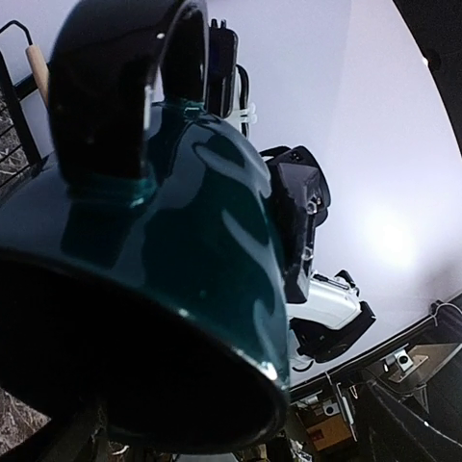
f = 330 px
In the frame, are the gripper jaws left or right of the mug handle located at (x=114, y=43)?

right

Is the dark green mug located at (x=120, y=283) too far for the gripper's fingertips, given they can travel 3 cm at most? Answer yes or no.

yes

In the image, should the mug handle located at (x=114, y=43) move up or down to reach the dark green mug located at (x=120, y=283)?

down

